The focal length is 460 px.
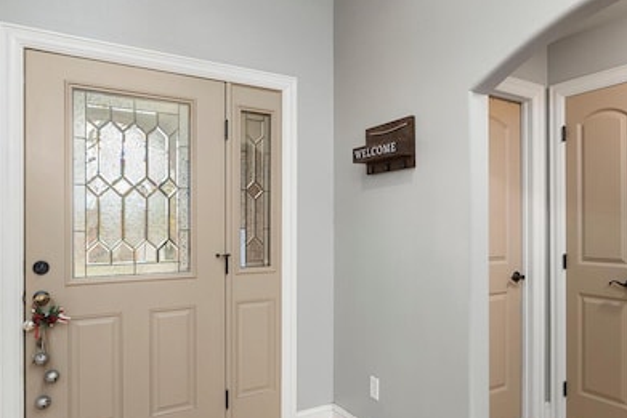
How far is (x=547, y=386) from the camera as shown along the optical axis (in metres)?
2.98

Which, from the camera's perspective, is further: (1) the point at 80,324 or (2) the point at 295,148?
(2) the point at 295,148

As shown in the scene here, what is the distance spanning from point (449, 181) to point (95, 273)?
187 cm

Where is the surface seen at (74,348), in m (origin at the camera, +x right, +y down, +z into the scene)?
(-1.19, 0.71, 2.43)

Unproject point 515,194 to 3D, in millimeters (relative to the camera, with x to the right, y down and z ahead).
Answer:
(1371, -96, 3007)

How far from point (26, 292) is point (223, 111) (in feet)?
4.51

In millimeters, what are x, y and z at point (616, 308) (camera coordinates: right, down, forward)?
(1850, 606, 2642)

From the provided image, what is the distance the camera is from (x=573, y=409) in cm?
288

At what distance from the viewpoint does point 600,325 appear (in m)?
2.72

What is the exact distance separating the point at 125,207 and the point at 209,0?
128 cm

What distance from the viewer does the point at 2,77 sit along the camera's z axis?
2.28 metres

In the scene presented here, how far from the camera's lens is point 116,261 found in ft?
8.36

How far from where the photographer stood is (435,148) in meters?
2.29

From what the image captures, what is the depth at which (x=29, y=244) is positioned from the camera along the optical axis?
235 cm

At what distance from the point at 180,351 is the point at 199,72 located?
159 centimetres

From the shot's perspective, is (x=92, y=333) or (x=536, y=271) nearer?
(x=92, y=333)

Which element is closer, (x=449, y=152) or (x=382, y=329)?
(x=449, y=152)

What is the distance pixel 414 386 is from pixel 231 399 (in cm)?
111

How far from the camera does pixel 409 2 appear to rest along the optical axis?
2.51 m

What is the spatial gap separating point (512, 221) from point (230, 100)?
1979 millimetres

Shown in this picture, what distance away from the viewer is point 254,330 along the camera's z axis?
288cm
